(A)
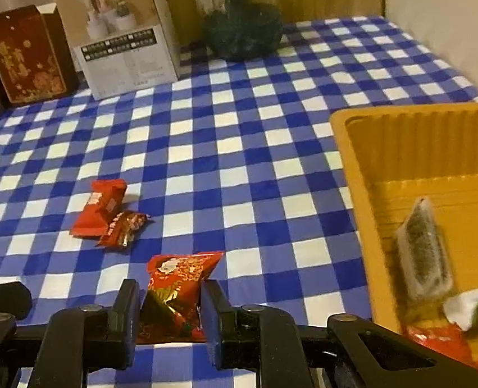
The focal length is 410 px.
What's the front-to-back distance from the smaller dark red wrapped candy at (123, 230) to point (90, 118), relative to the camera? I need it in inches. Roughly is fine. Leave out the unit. 8
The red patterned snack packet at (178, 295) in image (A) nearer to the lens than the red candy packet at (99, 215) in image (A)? Yes.
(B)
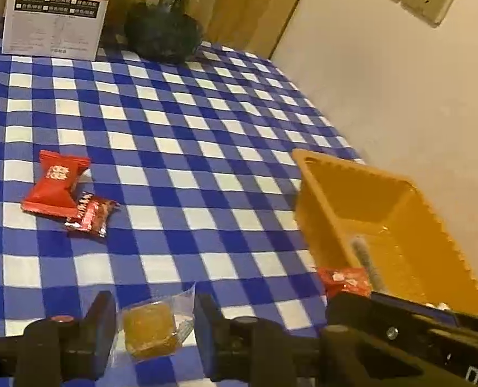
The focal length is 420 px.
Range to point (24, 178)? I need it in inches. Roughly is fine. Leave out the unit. 13
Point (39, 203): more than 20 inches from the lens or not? No.
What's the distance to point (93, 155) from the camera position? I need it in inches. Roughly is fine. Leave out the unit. 15
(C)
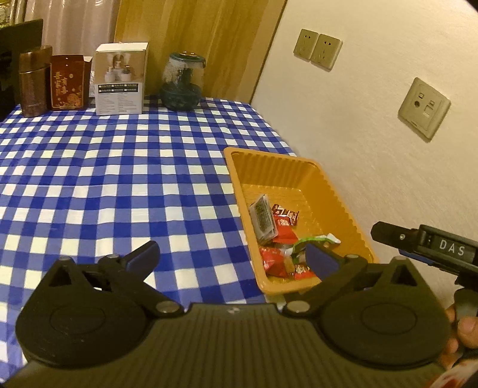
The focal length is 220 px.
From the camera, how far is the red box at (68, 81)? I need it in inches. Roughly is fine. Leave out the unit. 17
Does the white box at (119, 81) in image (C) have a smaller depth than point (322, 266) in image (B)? No.
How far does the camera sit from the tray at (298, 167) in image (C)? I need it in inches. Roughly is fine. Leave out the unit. 18
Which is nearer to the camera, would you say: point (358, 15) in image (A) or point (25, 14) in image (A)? point (25, 14) in image (A)
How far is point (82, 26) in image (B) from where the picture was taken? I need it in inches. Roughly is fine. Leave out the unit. 19
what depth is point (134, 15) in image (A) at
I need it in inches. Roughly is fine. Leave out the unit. 20
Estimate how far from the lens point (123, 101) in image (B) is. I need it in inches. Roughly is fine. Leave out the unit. 19
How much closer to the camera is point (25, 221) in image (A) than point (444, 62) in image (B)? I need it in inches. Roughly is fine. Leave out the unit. 5
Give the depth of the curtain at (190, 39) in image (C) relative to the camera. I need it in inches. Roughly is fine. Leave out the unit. 22
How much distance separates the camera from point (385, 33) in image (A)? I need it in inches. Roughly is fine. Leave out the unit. 25
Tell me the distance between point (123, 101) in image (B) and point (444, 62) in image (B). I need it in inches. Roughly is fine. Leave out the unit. 18
